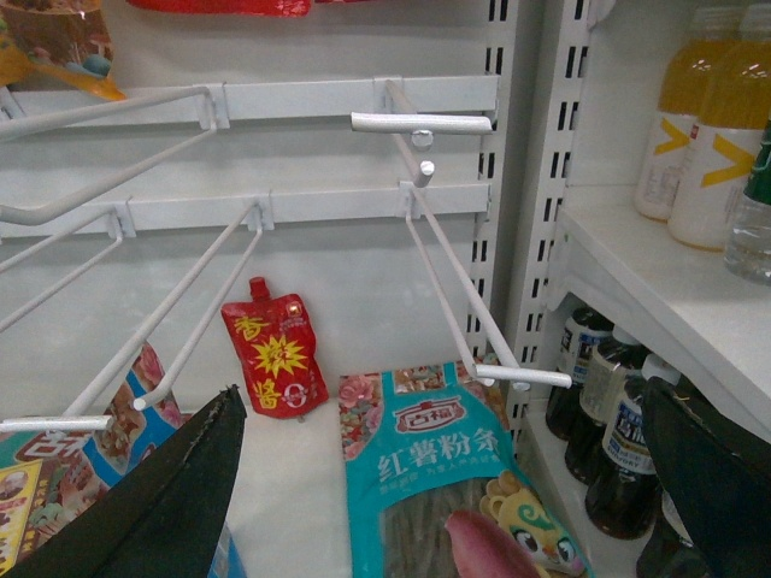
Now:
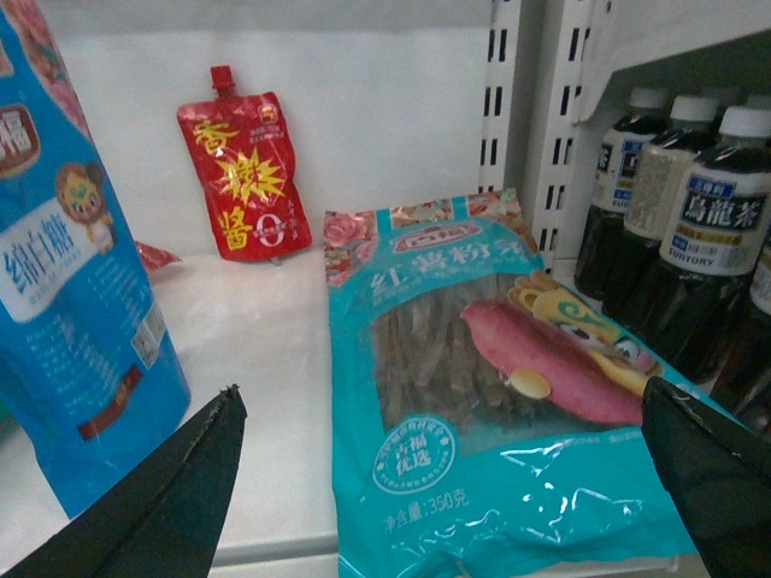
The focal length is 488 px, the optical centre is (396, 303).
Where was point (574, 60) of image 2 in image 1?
[541, 261]
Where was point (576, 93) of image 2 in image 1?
[544, 283]
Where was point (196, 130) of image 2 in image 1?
[237, 322]
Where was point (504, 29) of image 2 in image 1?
[484, 240]
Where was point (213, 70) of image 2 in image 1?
[252, 282]
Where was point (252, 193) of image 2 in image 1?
[281, 368]
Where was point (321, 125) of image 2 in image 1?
[336, 314]
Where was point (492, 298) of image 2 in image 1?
[469, 505]
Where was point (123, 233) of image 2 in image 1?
hidden
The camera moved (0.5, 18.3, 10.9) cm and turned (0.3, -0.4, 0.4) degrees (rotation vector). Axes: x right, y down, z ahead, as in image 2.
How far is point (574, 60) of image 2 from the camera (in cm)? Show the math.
Same point in image 1: (541, 261)
Lens distortion: small
Corrected for the turn = (541, 261) rotated by (-0.3, 0.4, -0.4) degrees = (544, 262)
Shift in y = 262 - 60 = 202 px
Pixels from centre = 262 - 303 = -41 px
Depth = (focal length * move down - pixels from centre * move ahead) / shift = (488 * 18.3 - (-41) * 10.9) / 202 = (8930.4 - (-446.9)) / 202 = 9377.3 / 202 = 46.4 cm
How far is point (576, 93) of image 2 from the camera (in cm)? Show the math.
Same point in image 1: (544, 283)
Lens distortion: small
Corrected for the turn = (544, 283) rotated by (-0.3, 0.4, -0.4) degrees = (548, 284)
Shift in y = 284 - 93 = 191 px
Pixels from centre = 284 - 303 = -19 px
Depth = (focal length * move down - pixels from centre * move ahead) / shift = (488 * 18.3 - (-19) * 10.9) / 191 = (8930.4 - (-207.1)) / 191 = 9137.5 / 191 = 47.8 cm
